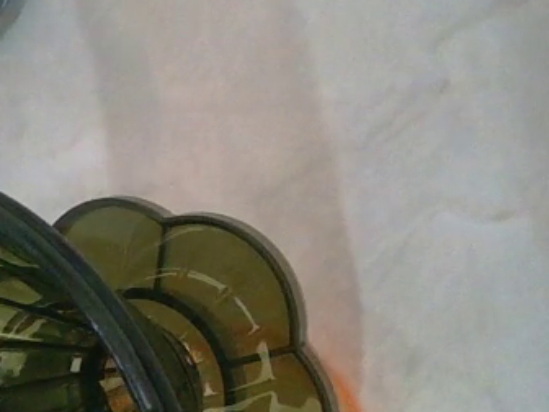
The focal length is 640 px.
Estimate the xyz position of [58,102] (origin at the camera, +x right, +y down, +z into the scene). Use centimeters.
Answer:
(-11.0, -5.3, 31.6)

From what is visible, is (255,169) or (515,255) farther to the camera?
(255,169)

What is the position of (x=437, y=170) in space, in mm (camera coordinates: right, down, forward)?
(61, -13, 258)

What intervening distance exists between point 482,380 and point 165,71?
0.187 metres

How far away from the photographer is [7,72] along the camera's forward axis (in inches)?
12.92

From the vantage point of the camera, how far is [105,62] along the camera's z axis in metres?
0.309

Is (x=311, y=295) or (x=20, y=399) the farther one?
(x=311, y=295)

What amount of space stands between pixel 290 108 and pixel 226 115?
1.15 inches

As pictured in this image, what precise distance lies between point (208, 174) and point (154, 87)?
0.051 m

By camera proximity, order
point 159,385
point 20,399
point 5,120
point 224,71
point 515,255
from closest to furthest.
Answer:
point 159,385 → point 20,399 → point 515,255 → point 224,71 → point 5,120

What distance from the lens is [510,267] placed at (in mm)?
246

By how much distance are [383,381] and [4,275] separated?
16.6 centimetres

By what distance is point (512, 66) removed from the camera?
25.3 cm

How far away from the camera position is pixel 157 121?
0.975 feet

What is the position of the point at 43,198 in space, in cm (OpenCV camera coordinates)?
(-11.7, -0.4, 31.3)

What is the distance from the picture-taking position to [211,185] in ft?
0.938

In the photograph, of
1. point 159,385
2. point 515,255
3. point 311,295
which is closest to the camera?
point 159,385

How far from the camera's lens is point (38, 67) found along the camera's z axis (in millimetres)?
322

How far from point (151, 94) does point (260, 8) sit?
0.207 feet

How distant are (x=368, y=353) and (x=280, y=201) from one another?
71 millimetres

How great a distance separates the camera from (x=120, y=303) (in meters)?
0.077

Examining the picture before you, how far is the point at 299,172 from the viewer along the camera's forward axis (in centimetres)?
27.4

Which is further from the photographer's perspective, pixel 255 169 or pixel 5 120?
pixel 5 120
